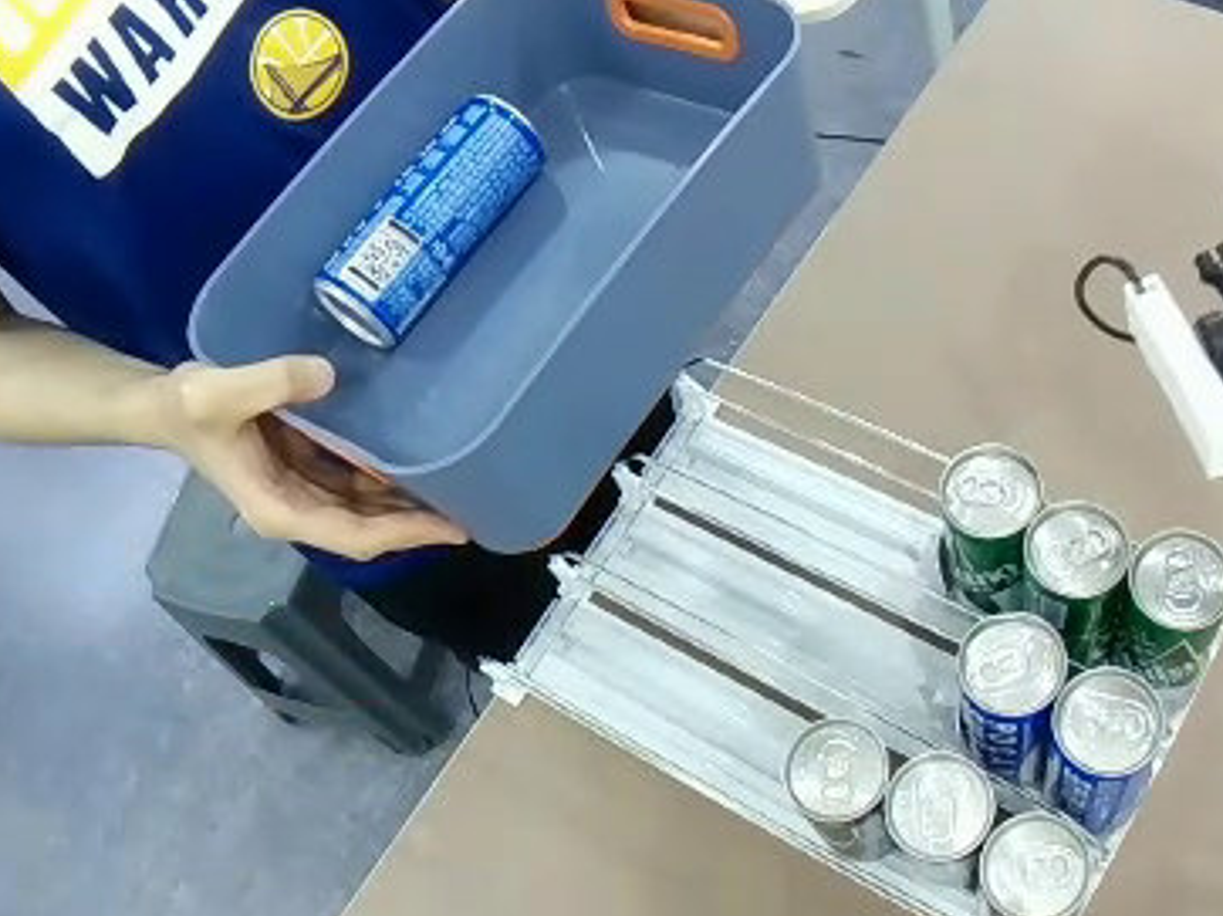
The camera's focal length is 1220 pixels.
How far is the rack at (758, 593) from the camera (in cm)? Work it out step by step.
Physical size ≈ 25.8 cm
Opposite edges: (739, 811), (929, 449)
Size in the image = √((929 − 739)² + (811 − 449)²) = 409 px
Distance = focal length × physical size ÷ size in the image = 1220 × 25.8 ÷ 409 = 77.0 cm
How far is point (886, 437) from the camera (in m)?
0.763
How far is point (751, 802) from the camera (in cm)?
69.7
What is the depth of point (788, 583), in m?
0.744
